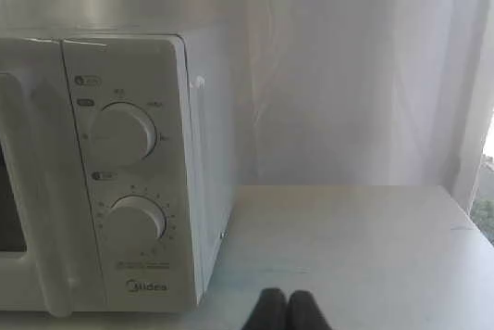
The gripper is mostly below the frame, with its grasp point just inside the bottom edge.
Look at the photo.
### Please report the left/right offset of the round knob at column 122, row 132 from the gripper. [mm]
Something like 121 mm to the left.

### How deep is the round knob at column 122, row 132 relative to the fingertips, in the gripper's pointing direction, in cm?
Looks like 24.3 cm.

